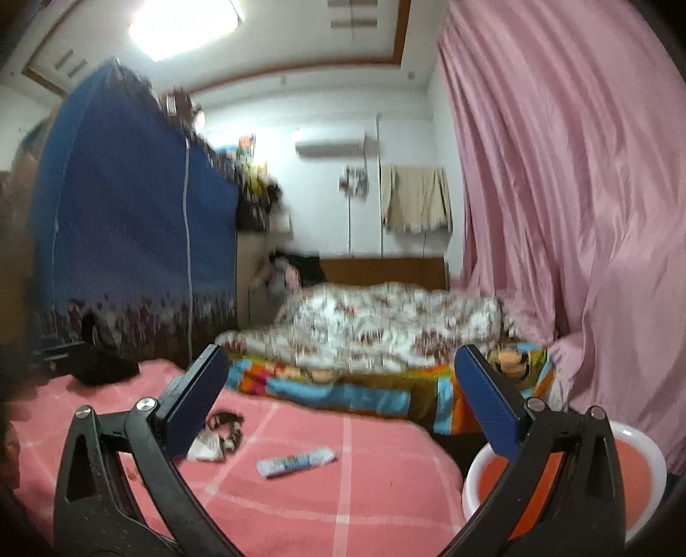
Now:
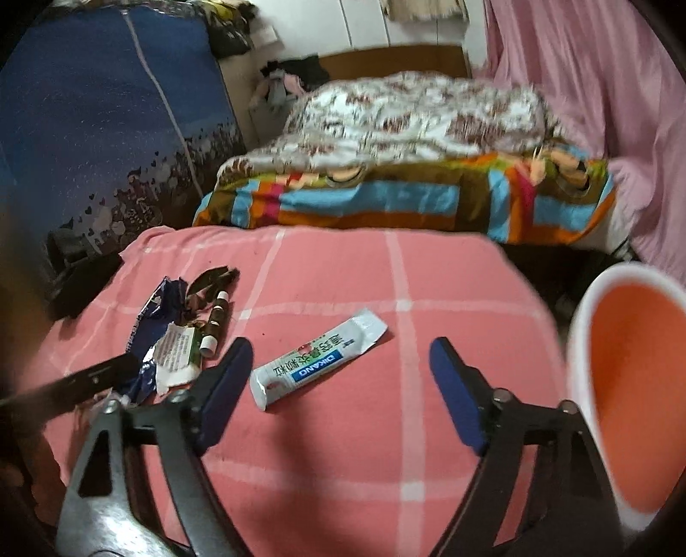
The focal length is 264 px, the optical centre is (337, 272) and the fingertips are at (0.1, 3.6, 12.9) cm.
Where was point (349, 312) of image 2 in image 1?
[316, 448]
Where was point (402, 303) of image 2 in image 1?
[346, 448]
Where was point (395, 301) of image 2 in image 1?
[342, 447]
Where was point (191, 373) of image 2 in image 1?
[218, 454]
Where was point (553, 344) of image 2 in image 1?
[446, 477]
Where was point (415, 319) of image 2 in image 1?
[352, 455]
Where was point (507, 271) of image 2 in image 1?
[420, 441]
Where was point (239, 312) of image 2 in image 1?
[248, 436]
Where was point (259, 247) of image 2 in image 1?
[261, 408]
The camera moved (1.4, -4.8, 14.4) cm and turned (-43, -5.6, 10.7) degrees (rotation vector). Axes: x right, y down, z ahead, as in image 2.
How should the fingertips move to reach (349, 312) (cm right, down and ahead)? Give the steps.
In image 1: (316, 448)
Lens distortion: too large to triangulate
Depth by eye ≈ 15.6 cm
Right of the camera = (x − centre x) × depth / focal length = (349 − 337) × 15.6 / 264 = 0.7 cm
Down from the camera = (y − centre y) × depth / focal length = (312 − 272) × 15.6 / 264 = 2.4 cm
From the fingertips = (right, down, depth) − fingertips = (0.7, 2.4, 15.6) − (0.1, 3.6, 12.9) = (0.6, -1.2, 2.7) cm
If I closed now, would that point be between the fingertips? no
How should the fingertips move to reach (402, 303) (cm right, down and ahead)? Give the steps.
In image 1: (346, 448)
Lens distortion: too large to triangulate
Depth by eye ≈ 15.5 cm
Right of the camera = (x − centre x) × depth / focal length = (402 − 337) × 15.5 / 264 = 3.8 cm
Down from the camera = (y − centre y) × depth / focal length = (303 − 272) × 15.5 / 264 = 1.8 cm
From the fingertips = (right, down, depth) − fingertips = (3.8, 1.8, 15.5) − (0.1, 3.6, 12.9) = (3.7, -1.8, 2.6) cm
If I closed now, would that point be between the fingertips? no
